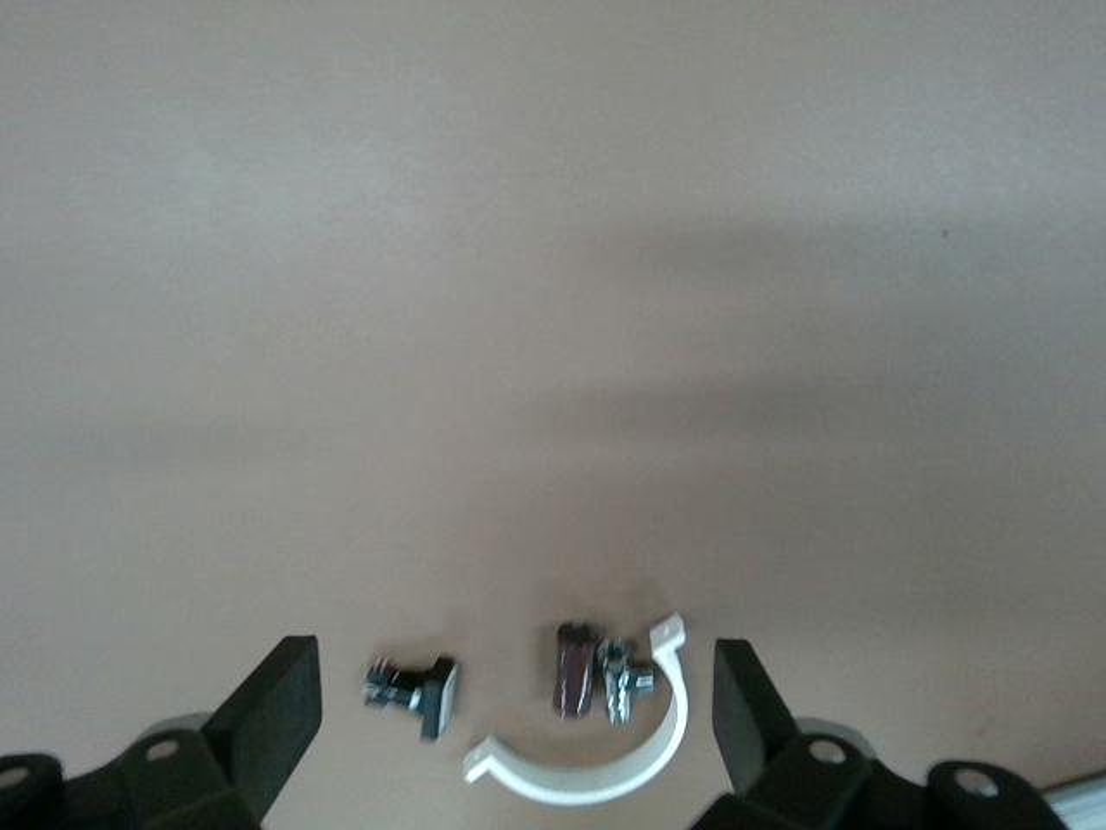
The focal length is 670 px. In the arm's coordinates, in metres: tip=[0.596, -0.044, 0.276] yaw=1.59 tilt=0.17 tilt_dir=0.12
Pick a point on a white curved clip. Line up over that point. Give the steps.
White curved clip: pixel (555, 785)
Spot straight below the gripper: (533, 408)
Gap right in the picture ≈ 0.007 m
Gap up in the picture ≈ -0.297 m
Picture right, in the arm's axes = (cos(yaw), sin(yaw)) = (cos(1.59), sin(1.59)) = (-0.019, 1.000)
Picture up, in the arm's axes = (-sin(yaw), cos(yaw)) = (-1.000, -0.019)
Move = gap right × picture right + gap up × picture up = 0.007 × (-0.019, 1.000) + (-0.297) × (-1.000, -0.019) = (0.297, 0.013) m
New position = tip + move = (0.596, -0.044) + (0.297, 0.013) = (0.893, -0.031) m
Distance to move = √(0.297² + 0.013²) = 0.297 m
Already lined up (within 0.02 m)? 0.297 ≥ 0.02, so no
